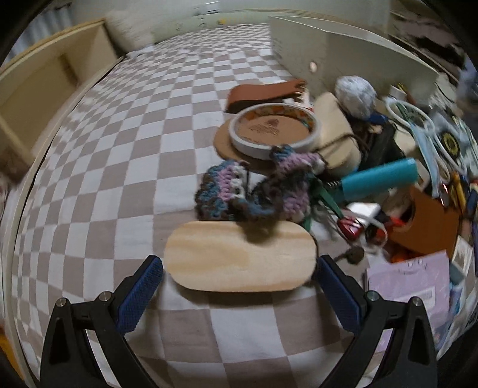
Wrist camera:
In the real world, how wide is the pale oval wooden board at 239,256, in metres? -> About 0.04m, judging by the image.
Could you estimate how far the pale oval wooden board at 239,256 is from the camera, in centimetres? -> Roughly 9cm from the viewpoint.
